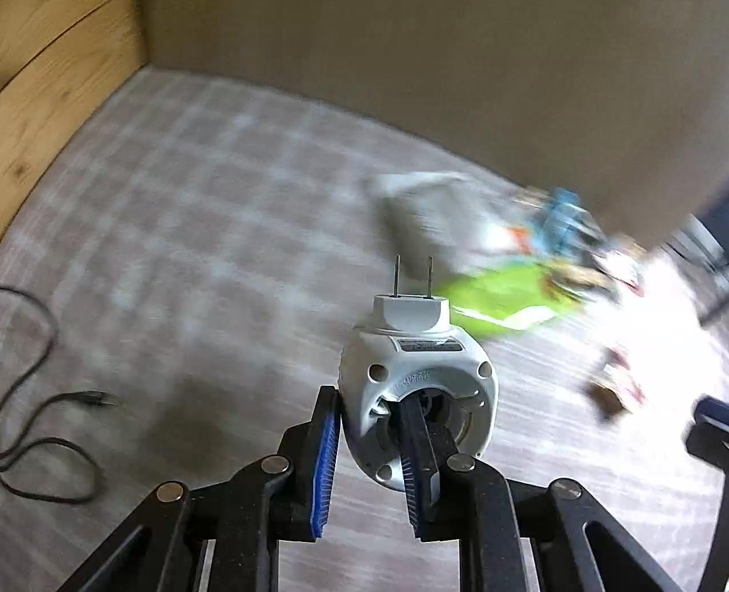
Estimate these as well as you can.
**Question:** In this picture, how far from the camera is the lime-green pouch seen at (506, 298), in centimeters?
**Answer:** 19.0 cm

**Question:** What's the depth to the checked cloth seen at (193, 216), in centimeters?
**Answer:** 18.6 cm

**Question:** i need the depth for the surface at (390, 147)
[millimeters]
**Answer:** 235 mm

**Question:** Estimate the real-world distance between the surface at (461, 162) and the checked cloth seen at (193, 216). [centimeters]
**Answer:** 19.4 cm

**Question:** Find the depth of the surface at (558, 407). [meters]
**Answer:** 0.183 m

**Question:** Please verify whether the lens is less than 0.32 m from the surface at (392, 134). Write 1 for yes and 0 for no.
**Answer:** 1

